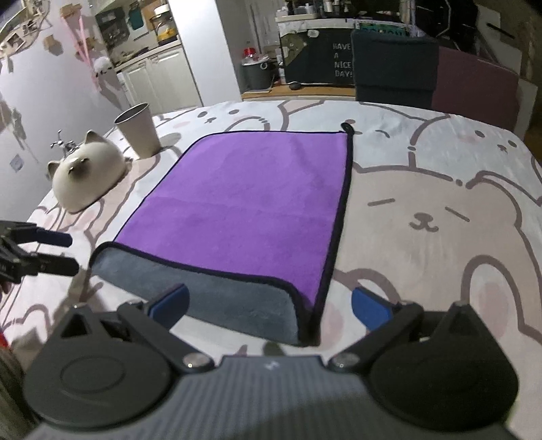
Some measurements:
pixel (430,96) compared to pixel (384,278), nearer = pixel (384,278)
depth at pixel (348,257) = 243 mm
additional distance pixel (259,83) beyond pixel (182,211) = 1619 mm
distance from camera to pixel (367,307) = 114 mm
